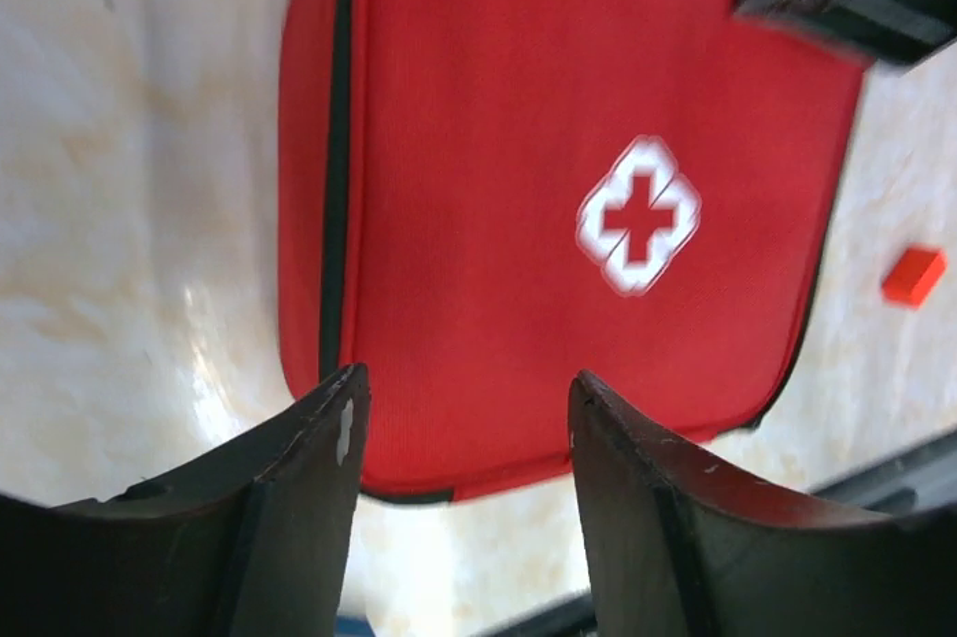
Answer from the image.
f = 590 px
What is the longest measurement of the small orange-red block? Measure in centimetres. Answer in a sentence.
The span of the small orange-red block along its longest direction is 5.8cm.
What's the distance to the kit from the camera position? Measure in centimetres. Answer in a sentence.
The camera is separated from the kit by 20.8cm.
